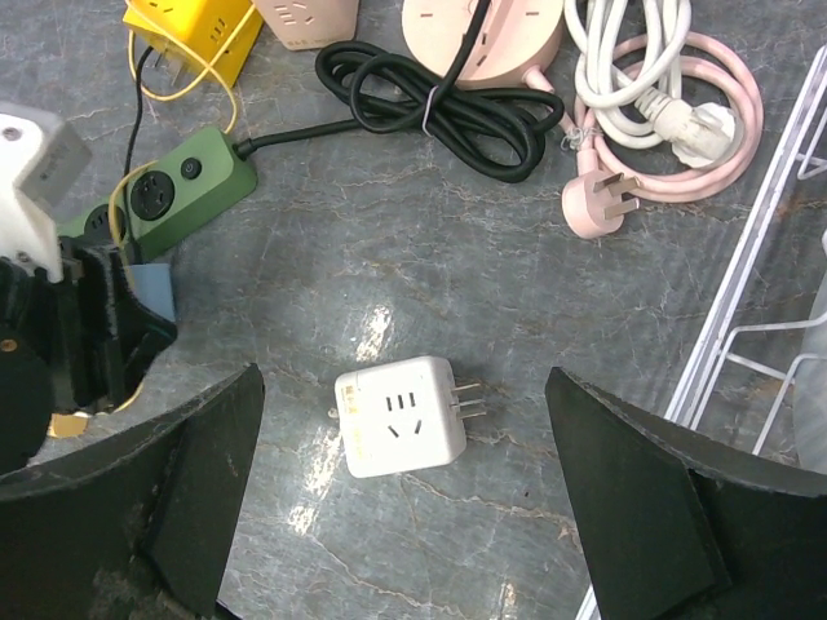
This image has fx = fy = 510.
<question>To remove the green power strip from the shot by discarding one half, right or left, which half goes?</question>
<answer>left</answer>
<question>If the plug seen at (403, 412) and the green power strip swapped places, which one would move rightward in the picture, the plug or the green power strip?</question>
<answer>the green power strip</answer>
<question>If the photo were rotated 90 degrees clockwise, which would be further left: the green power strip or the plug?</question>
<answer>the plug</answer>
